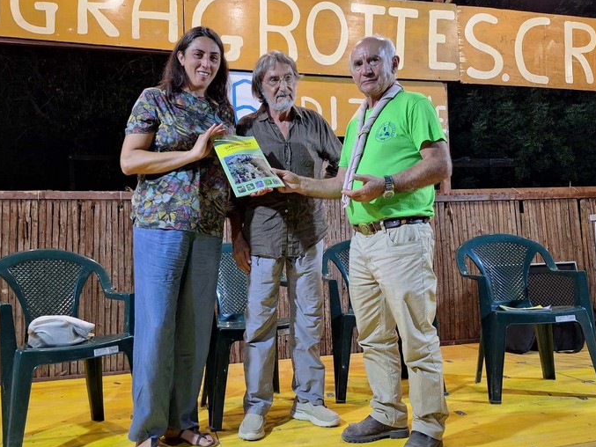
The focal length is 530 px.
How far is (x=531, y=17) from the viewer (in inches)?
195

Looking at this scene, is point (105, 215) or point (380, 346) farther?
point (105, 215)

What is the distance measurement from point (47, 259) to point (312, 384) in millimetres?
1668

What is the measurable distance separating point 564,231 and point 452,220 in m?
1.20

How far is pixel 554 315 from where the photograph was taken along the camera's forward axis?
3152 millimetres

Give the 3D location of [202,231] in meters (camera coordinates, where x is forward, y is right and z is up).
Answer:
(2.35, -0.43, -0.04)

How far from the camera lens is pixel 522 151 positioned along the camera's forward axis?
419 inches

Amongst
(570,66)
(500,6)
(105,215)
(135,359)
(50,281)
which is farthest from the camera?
(500,6)

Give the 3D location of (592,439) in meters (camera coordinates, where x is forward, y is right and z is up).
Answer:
(2.39, 1.34, -0.98)

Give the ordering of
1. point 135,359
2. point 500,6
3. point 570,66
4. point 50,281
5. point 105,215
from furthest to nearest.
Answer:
1. point 500,6
2. point 570,66
3. point 105,215
4. point 50,281
5. point 135,359

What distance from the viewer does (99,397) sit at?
2952mm

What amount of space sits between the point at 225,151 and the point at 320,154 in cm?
73

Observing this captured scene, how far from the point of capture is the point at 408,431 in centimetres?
248

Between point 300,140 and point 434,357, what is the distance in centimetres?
129

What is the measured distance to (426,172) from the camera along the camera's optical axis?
7.13 ft

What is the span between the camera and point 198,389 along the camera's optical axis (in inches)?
97.0

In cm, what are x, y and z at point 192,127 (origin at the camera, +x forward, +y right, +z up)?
(238, -48, 44)

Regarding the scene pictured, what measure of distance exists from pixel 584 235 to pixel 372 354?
372 centimetres

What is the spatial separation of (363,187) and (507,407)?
5.58 feet

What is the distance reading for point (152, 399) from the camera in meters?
2.24

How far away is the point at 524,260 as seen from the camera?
3.68 meters

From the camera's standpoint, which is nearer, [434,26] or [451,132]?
[434,26]

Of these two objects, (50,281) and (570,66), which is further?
(570,66)
